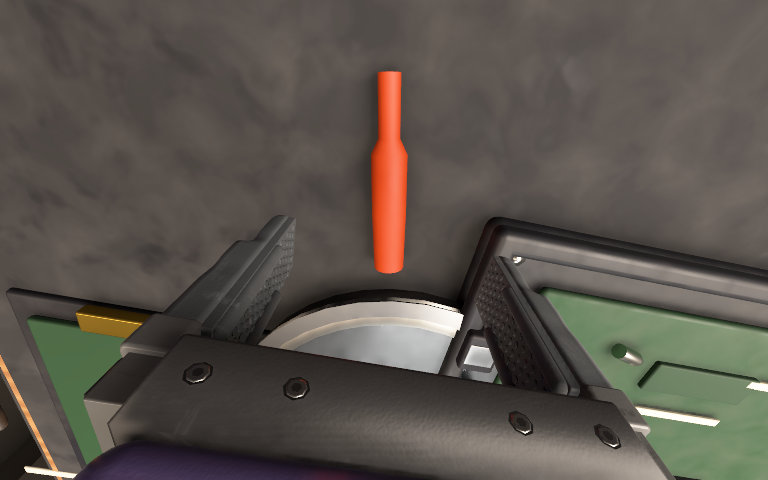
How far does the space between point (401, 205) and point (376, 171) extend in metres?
0.028

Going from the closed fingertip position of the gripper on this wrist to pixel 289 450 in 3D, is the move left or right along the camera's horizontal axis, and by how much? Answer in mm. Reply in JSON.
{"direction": "left", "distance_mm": 18}

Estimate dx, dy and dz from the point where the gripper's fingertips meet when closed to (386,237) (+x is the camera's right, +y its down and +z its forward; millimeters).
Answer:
(-1, -12, 59)

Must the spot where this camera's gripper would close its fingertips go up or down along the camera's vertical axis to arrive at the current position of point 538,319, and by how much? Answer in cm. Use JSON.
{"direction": "down", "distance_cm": 1.8}

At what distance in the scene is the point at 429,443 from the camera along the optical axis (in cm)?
5.2

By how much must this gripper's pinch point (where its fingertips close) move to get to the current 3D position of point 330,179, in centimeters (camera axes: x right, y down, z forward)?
(-4.1, -5.3, 6.4)

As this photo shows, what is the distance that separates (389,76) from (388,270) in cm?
12.5

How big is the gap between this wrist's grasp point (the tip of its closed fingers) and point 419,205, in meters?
0.083

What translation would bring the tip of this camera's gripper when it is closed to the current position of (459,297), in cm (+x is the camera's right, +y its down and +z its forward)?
(5.9, 3.7, 10.0)

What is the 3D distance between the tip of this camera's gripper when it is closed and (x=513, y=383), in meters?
0.074

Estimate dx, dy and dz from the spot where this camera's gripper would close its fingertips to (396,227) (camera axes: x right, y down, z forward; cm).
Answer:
(0.5, -1.9, 5.7)

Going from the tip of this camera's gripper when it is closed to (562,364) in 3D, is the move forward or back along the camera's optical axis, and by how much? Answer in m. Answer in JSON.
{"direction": "back", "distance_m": 0.062}

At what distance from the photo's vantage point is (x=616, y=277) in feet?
0.757

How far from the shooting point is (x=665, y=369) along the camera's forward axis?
0.247m

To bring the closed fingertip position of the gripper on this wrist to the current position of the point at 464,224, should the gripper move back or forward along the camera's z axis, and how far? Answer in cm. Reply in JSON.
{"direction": "forward", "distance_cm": 7.7}

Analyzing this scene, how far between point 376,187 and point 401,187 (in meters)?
0.016

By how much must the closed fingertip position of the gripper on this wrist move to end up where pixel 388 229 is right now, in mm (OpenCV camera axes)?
(0, -18, 56)

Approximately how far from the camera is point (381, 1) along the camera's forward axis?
17.1cm

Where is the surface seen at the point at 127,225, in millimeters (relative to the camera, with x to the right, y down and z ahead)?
(-198, -11, 238)

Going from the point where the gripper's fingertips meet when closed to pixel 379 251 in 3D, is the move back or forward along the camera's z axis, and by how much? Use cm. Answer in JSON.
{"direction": "forward", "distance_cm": 6.6}
